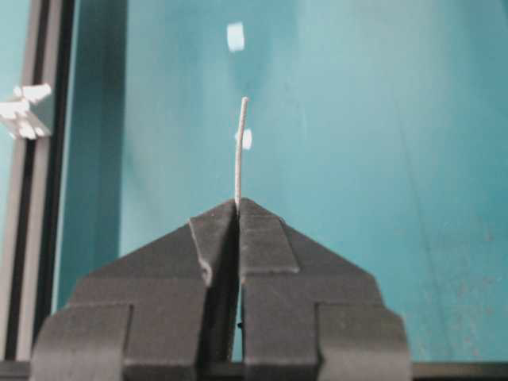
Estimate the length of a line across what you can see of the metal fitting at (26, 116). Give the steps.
Actual size ~ 2.8 cm
Opposite edges: (26, 86), (26, 137)
Size in the image = 137 - 86 = 51 px
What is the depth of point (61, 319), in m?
0.072
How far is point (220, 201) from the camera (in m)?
0.295
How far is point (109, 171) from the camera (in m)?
0.306
